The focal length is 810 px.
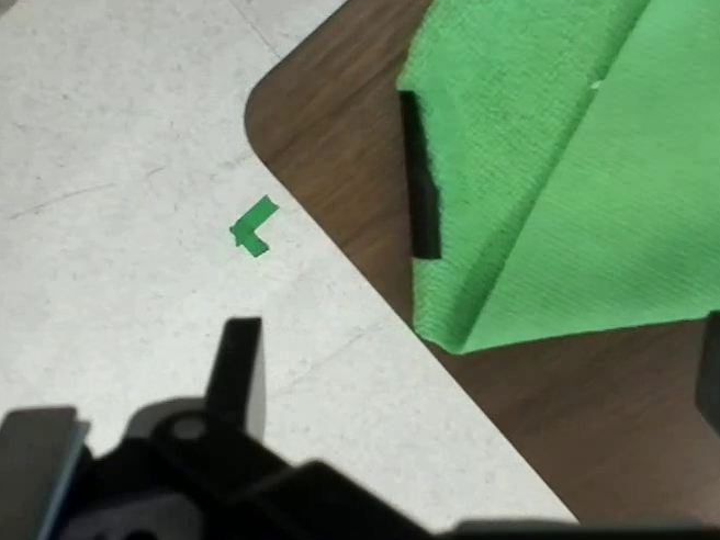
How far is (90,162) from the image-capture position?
41.17 inches

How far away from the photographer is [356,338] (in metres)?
1.11

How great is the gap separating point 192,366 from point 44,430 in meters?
1.08

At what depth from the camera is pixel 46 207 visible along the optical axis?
3.553 ft

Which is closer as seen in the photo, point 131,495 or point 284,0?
point 131,495

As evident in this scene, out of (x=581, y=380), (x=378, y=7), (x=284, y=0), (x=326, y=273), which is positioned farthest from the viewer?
(x=326, y=273)

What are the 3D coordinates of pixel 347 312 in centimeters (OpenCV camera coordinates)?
(-1.7, 5.7, 109.3)

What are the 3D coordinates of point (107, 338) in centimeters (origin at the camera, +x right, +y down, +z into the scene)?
(-36.4, 9.8, 115.5)

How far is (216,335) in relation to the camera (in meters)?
1.13

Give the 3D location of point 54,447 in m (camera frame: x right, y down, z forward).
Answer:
(-0.038, 0.022, 0.101)

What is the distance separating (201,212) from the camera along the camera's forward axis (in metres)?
1.05

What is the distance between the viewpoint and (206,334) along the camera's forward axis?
3.715ft

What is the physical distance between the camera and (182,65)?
974 mm

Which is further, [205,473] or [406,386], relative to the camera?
[406,386]

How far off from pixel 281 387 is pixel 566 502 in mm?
903

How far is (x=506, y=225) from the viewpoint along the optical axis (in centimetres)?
23.8

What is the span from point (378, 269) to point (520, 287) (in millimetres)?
44

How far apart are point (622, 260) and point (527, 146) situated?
1.73 inches

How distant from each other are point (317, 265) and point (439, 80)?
2.773 feet

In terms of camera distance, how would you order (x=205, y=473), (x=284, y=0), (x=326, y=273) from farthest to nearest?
(x=326, y=273) > (x=284, y=0) > (x=205, y=473)

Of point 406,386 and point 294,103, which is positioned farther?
point 406,386

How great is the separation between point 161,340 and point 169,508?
107.8 cm

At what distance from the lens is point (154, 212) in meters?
1.06
